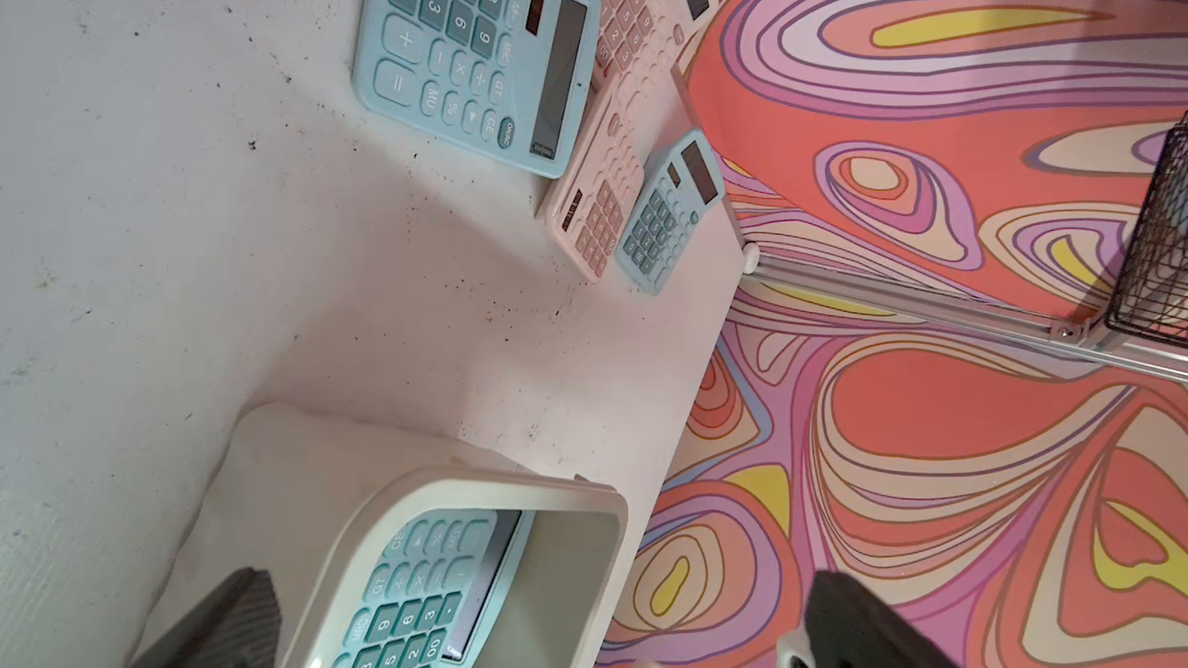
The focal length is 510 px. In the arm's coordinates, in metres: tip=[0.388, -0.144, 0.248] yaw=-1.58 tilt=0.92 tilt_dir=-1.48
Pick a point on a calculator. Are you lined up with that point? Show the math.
Calculator: at (478, 30)
Spot straight below the gripper: (154, 309)
Offset right in the picture ≈ 0.179 m
Offset up in the picture ≈ 0.114 m
Picture right, in the arm's axes = (cos(yaw), sin(yaw)) = (cos(-1.58), sin(-1.58)) = (-0.009, -1.000)
Picture up, in the arm's axes = (-sin(yaw), cos(yaw)) = (1.000, -0.009)
Move = offset right · picture right + offset up · picture up = 0.179 · (-0.009, -1.000) + 0.114 · (1.000, -0.009) = (0.112, -0.180) m
Target = tip + move = (0.388, -0.144) + (0.112, -0.180) = (0.500, -0.324) m
Length of the move = √(0.112² + (-0.180)²) = 0.212 m
Lined up (within 0.02 m)? 0.212 ≥ 0.02, so no
